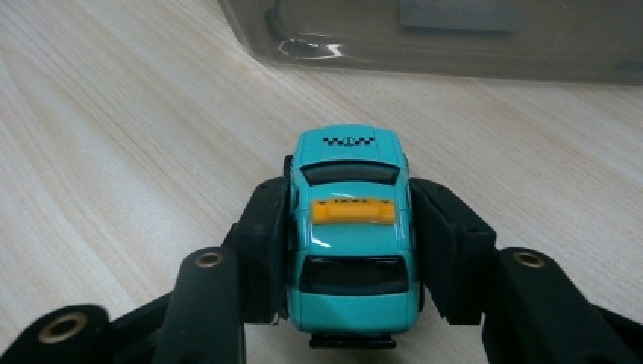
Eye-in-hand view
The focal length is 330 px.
The small teal die-cast toy taxi near [354, 288] — depth (m)? 0.074 meters.
For a 0.017 meters opening, is the small teal die-cast toy taxi near [354, 288] narrow enough? Write 1 for yes and 0 for no. 0
Whats the length of the small teal die-cast toy taxi near [354, 288]
In m, please. Somewhere around 0.056 meters.
